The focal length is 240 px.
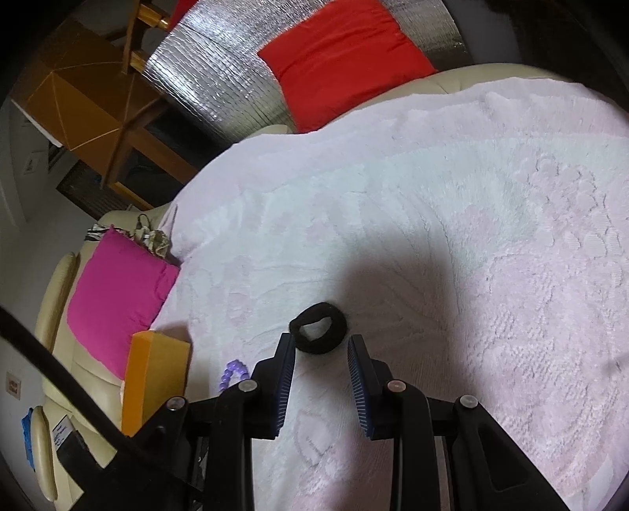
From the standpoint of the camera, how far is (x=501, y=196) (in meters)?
0.140

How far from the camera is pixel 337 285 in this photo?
0.659 feet

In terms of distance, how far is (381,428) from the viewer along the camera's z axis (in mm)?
64

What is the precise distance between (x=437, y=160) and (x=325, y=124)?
1.378ft

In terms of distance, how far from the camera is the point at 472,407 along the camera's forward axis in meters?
0.059

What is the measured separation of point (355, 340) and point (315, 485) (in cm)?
12.0

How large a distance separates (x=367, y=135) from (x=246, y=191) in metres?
0.244

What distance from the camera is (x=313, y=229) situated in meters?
0.260

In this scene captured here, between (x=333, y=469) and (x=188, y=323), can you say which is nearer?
(x=333, y=469)

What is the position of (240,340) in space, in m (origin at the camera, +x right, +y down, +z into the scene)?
(-0.085, 0.069, 0.247)

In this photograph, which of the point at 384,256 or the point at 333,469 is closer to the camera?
the point at 333,469

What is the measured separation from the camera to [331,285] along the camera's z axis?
0.204 m

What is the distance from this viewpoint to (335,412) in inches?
5.83

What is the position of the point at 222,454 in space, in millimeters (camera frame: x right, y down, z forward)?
(-25, 46, 47)

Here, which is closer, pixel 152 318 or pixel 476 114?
pixel 476 114

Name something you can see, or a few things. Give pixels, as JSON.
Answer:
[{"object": "black hair tie", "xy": [319, 327]}]

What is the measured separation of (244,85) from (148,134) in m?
0.397

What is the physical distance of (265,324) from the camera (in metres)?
0.234
